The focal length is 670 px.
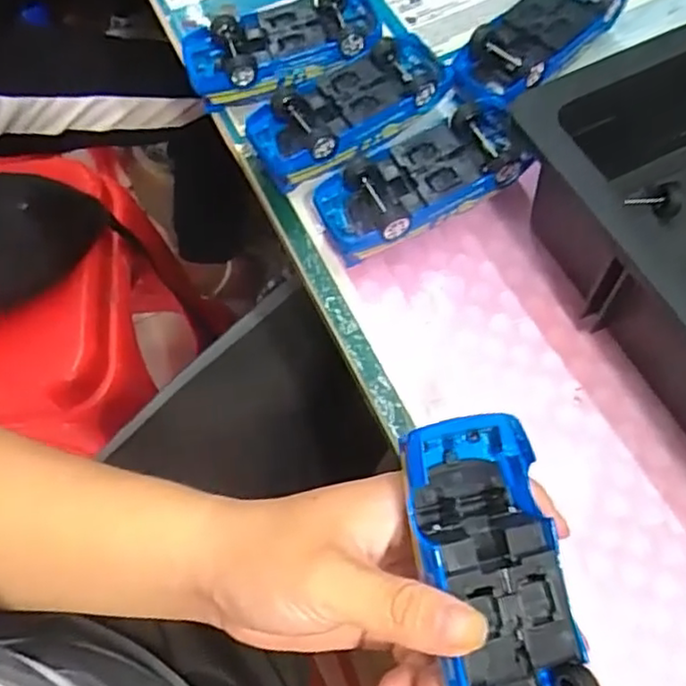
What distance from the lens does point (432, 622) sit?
8.98 inches

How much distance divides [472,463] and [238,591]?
4.26 inches

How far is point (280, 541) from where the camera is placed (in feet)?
0.866

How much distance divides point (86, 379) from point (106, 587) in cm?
36.4

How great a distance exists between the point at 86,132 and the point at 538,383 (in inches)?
27.16

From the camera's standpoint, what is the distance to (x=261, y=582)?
257 millimetres

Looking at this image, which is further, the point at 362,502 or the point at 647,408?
the point at 647,408

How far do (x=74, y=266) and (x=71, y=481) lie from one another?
0.349 meters

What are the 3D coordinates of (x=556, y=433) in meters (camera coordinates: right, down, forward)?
(0.115, 0.049, 0.360)

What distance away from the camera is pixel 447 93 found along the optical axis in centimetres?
44.8

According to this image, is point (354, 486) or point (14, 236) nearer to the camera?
point (354, 486)

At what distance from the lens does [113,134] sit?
2.806ft

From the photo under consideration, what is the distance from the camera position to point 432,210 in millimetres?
389

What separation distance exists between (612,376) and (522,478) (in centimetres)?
13.2

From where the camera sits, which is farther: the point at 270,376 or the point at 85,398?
the point at 85,398

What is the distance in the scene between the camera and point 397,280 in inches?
15.91

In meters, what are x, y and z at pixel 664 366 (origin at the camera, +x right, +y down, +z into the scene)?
(0.166, 0.012, 0.345)

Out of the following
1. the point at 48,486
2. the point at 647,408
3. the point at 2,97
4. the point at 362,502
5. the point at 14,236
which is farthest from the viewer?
the point at 2,97

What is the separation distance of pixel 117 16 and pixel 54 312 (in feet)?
2.906

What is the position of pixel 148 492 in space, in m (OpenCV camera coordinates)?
(-0.089, 0.068, 0.305)

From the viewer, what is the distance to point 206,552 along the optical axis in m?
0.277

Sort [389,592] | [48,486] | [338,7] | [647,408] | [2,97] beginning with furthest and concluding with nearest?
[2,97] → [338,7] → [647,408] → [48,486] → [389,592]

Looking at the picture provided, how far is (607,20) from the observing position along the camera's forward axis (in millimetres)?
466
